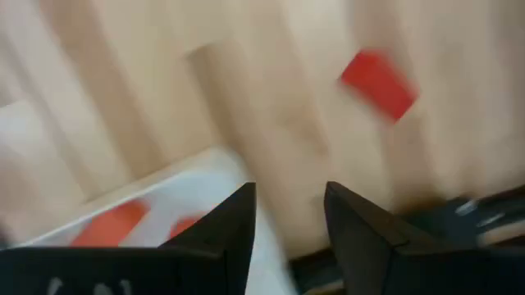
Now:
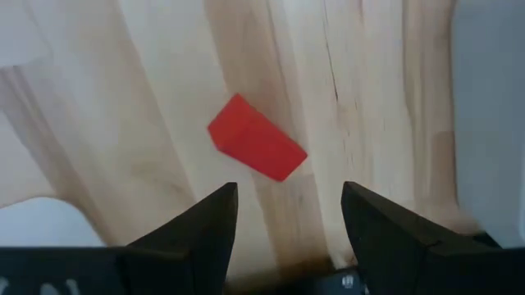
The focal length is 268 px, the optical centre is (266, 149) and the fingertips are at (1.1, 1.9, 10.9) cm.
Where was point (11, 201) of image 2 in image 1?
[190, 153]
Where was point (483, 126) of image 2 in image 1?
out of view
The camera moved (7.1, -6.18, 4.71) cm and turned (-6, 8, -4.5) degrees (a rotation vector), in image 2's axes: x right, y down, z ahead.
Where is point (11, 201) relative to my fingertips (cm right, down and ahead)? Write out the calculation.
Same point in image 1: (190, 153)
Lens distortion: small
With the camera's turn undone = (190, 153) rotated by (6, -8, 4.5) degrees = (148, 116)
Parallax in x = 148 - 11 = 137 px
Pixels from centre = 148 - 266 = -118 px
Depth = (focal length * move right - pixels from centre * move ahead) / parallax = (268 * 7.1 - (-118) * 4.71) / 137 = (1902.8 - (-555.78)) / 137 = 2458.58 / 137 = 17.9 cm
Right of the camera: about -17.2 cm
Down from the camera: about 3.6 cm
Offset = (right, down, depth) - fingertips = (-17.2, 3.6, 17.9) - (1.1, 1.9, 10.9) = (-18.3, 1.7, 7.0) cm
Between the fingers? no
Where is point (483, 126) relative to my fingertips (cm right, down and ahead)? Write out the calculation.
Same point in image 1: out of view, so can't triangulate
Depth by eye: about 16.2 cm
Right of the camera: about 13.3 cm
Down from the camera: about -1.4 cm
Offset = (right, down, depth) - fingertips = (13.3, -1.4, 16.2) - (1.1, 1.9, 10.9) = (12.2, -3.3, 5.3) cm
Between the fingers? no
